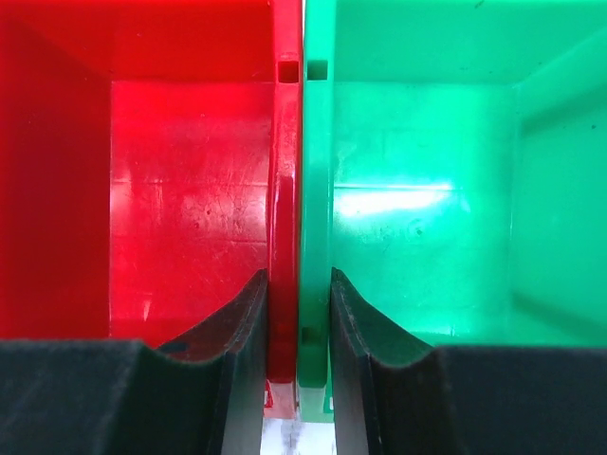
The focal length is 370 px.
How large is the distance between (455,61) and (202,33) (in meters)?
0.12

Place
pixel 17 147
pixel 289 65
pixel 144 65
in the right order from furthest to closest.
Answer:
pixel 144 65 → pixel 17 147 → pixel 289 65

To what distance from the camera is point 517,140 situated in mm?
191

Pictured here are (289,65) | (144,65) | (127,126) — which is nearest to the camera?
(289,65)

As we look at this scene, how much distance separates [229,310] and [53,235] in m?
0.12

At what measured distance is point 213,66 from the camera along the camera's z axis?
17.8cm

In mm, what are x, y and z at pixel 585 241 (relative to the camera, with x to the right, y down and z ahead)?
(112, 4, 146)

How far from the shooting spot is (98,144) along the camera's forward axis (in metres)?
0.19

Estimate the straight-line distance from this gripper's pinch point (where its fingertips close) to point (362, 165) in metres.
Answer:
0.08

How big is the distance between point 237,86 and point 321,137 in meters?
0.10

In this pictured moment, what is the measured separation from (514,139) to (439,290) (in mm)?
88

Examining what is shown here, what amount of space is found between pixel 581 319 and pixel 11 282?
0.750ft

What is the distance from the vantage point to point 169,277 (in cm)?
20.6

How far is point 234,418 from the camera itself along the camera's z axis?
2.20 inches

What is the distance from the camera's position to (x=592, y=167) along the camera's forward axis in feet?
0.47

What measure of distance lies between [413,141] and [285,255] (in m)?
0.11

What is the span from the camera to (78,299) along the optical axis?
185mm

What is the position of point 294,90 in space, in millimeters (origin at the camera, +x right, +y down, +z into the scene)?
(-3, -46, 121)

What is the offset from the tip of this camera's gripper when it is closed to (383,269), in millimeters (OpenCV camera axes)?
(44, 1, 52)

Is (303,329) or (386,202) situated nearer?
(303,329)

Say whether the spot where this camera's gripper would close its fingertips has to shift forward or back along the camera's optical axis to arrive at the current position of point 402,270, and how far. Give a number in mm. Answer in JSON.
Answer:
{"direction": "forward", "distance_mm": 52}

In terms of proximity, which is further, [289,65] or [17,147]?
[17,147]

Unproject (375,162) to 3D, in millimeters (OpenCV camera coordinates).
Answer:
(38, -37, 197)

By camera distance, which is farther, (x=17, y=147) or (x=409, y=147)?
(x=409, y=147)

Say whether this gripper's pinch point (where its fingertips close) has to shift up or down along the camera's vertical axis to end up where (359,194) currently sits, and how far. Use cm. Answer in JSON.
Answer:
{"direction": "up", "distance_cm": 3.9}

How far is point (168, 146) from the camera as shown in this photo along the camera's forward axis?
0.659ft

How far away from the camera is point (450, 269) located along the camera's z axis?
0.20 metres
